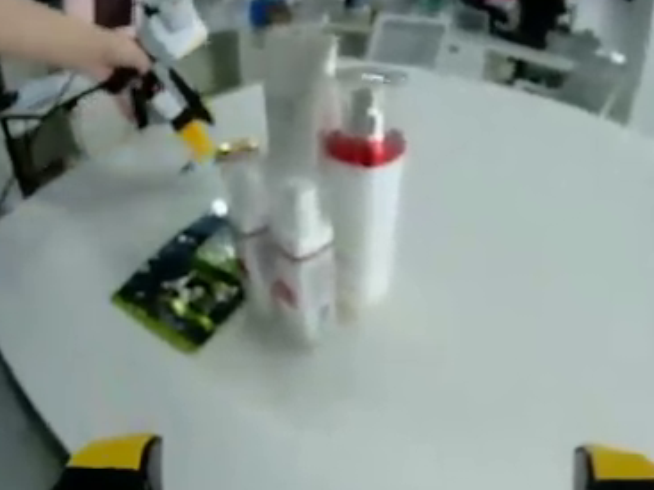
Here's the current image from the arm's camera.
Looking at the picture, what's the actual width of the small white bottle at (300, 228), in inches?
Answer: 1.2 inches
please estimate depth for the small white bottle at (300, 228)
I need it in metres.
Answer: 0.189 metres
